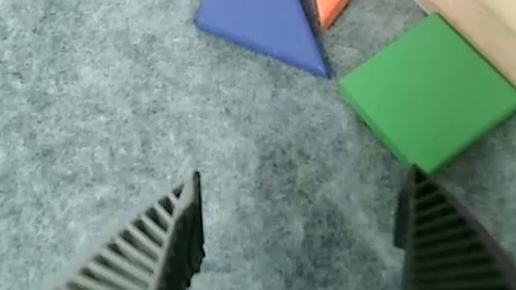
### Scanning the photo from the right edge inward, does the green square show up later than the purple-blue triangle?
no

### To pan the camera from the purple-blue triangle toward the green square, which way should it not turn, left or right?
left

